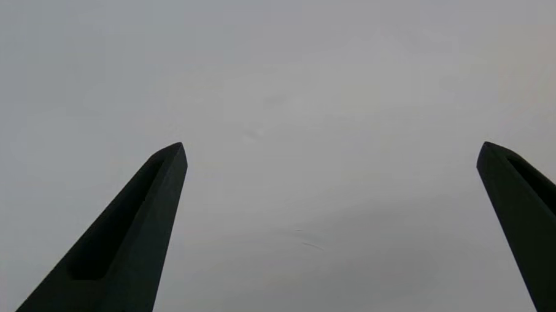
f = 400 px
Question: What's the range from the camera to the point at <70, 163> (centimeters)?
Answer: 34.2 centimeters

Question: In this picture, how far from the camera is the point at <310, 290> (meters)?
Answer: 0.310 meters

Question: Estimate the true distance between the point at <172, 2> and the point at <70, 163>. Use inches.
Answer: 6.2 inches

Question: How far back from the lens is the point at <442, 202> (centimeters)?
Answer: 29.8 centimeters

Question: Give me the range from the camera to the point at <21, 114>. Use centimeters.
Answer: 35.0 centimeters

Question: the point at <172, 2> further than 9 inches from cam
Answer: yep

